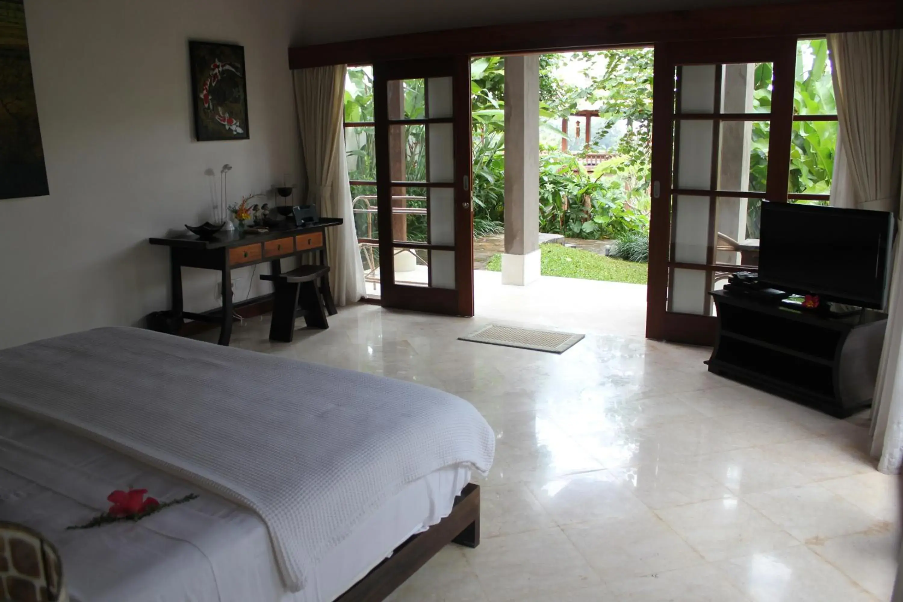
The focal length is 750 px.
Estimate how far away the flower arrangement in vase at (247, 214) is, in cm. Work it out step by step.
Endpoints: (229, 210), (260, 194)
Real size ≈ 26.0 cm
Apparent size = √((260 - 229)² + (210 - 194)²) = 35 px
Distance from the camera = focal length · real size / apparent size = 750 · 26.0 / 35 = 557.1 cm
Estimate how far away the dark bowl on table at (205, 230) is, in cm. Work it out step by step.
Endpoints: (184, 225), (224, 225)
Real size ≈ 26.8 cm
Apparent size = 224 - 184 = 40 px
Distance from the camera = focal length · real size / apparent size = 750 · 26.8 / 40 = 502.5 cm
